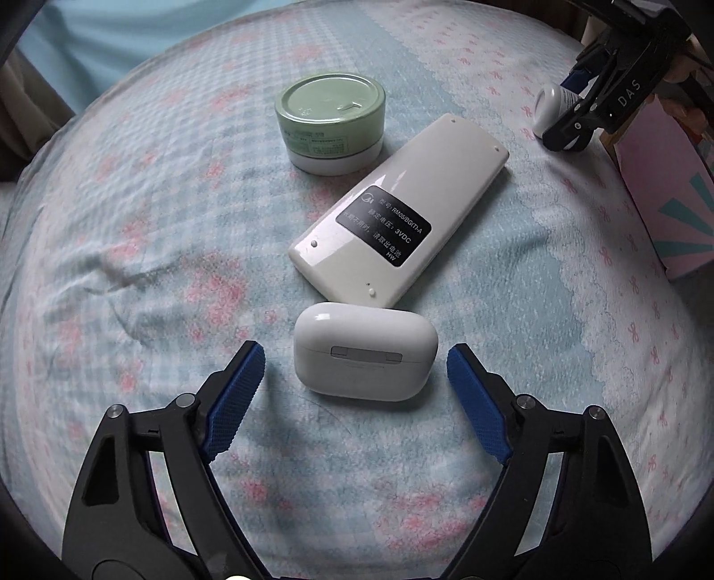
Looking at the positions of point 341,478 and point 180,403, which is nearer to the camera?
point 180,403

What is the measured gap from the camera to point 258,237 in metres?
0.149

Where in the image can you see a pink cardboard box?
(665, 188)

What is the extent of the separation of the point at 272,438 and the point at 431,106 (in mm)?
252

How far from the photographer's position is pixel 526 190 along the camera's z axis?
160 millimetres

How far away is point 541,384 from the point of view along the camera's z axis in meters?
0.113

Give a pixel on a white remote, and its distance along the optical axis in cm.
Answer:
(399, 214), 13.4 cm

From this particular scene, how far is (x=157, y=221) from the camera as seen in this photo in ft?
0.517

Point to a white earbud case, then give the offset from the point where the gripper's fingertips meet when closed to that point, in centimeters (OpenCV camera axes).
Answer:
(364, 350), offset (0.2, -0.6, -3.1)

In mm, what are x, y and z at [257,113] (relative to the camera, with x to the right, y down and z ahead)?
(-85, -135, 193)

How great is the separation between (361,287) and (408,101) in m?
0.169

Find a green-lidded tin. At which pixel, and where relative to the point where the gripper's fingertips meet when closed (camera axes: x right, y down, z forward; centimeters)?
(330, 120), offset (-1.5, -11.8, 0.2)

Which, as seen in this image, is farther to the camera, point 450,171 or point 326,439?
point 450,171

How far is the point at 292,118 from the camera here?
0.444 ft

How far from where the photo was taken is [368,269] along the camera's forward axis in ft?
0.407

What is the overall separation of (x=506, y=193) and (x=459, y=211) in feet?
0.178

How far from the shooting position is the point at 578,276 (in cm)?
13.5

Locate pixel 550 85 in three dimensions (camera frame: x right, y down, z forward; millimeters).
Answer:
(159, -154, 144)

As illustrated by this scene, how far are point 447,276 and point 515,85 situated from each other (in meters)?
0.244

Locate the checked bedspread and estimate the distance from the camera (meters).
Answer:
(133, 222), 0.159 meters

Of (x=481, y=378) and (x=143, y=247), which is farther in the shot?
(x=143, y=247)

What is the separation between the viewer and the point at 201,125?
0.194 meters
